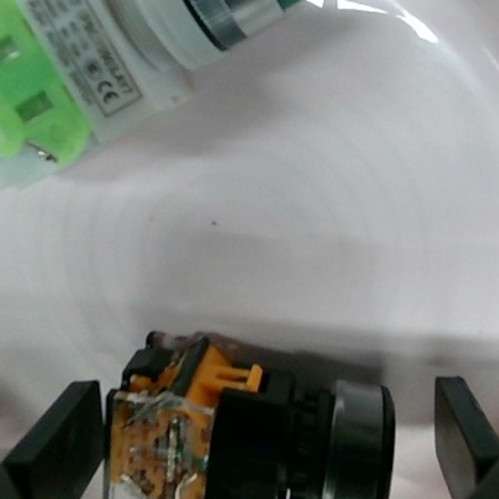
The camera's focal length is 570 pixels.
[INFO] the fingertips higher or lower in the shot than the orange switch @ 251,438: Higher
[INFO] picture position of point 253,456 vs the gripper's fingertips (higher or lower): Lower
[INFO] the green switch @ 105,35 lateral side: Left
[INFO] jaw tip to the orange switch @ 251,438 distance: 3cm
